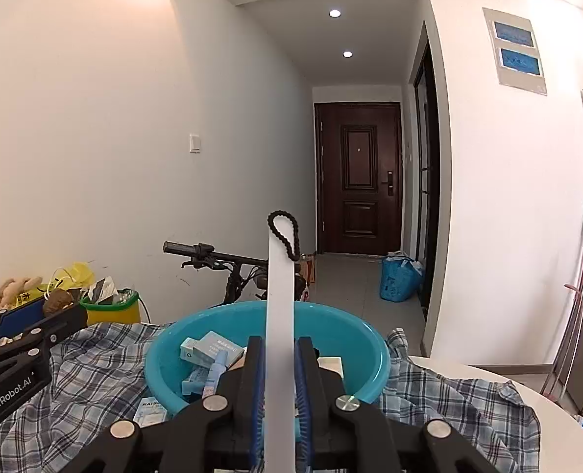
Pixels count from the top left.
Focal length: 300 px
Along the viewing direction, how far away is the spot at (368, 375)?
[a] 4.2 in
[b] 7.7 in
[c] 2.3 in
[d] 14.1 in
[d]
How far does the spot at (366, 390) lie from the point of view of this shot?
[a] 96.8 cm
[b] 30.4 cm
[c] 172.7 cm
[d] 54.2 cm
[b]
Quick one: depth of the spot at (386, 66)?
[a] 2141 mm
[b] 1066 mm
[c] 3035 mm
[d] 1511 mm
[c]
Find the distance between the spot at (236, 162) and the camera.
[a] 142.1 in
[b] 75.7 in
[b]
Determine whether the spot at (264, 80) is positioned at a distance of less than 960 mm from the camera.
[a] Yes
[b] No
[b]
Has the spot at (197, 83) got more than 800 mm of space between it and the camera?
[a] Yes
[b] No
[a]
